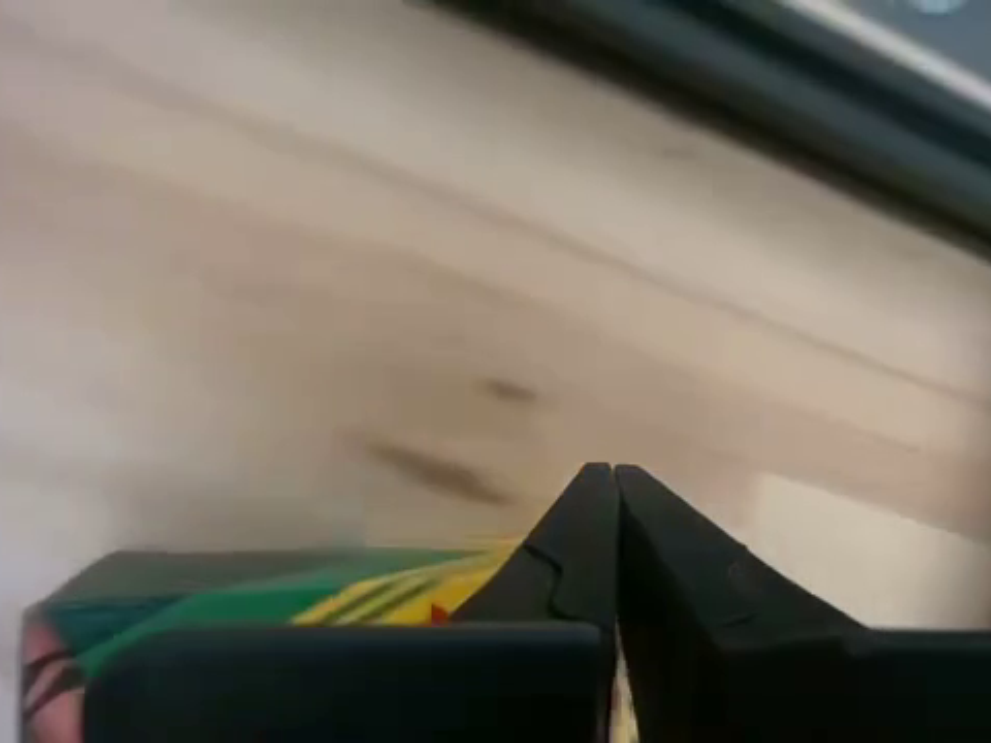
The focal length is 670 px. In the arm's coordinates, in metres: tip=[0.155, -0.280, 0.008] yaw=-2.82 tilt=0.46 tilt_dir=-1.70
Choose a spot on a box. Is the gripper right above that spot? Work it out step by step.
Box: at (444, 585)
Where the gripper would land: (590, 477)
Gap right in the image: about -0.028 m
Gap up in the image: about -0.012 m
Image right, in the arm's axes = (cos(yaw), sin(yaw)) = (cos(-2.82), sin(-2.82)) = (-0.949, -0.316)
Image up, in the arm's axes = (-sin(yaw), cos(yaw)) = (0.316, -0.949)
Move = gap right * image right + gap up * image up = -0.028 * (-0.949, -0.316) + (-0.012) * (0.316, -0.949) = (0.023, 0.020) m
New position = tip + move = (0.155, -0.280) + (0.023, 0.020) = (0.178, -0.260) m
Length of the move = sqrt(0.023^2 + 0.020^2) = 0.030 m
Lined up (within 0.02 m)? 0.030 >= 0.02, so no
